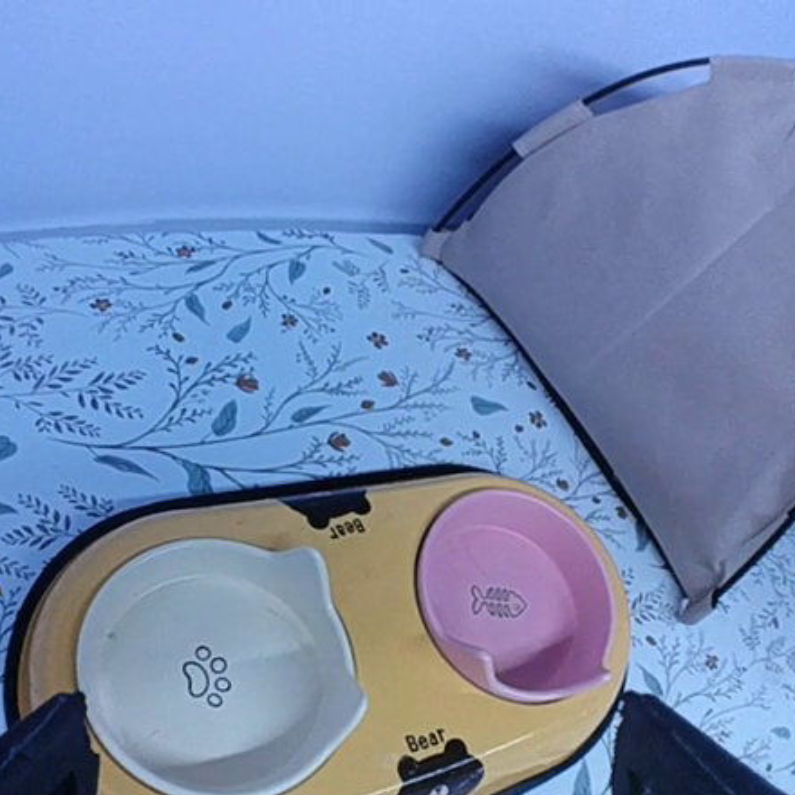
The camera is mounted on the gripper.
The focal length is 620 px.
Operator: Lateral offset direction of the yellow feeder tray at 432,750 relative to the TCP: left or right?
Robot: Right
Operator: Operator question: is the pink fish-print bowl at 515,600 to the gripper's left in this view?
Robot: No
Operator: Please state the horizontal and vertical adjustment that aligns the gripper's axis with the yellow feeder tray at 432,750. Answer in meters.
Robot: Right by 0.037 m, then down by 0.161 m
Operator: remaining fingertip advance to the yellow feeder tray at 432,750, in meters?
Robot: 0.106 m
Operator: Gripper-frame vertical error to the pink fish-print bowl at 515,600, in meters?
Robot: Down by 0.157 m
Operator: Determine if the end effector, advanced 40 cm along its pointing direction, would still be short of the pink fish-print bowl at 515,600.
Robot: No
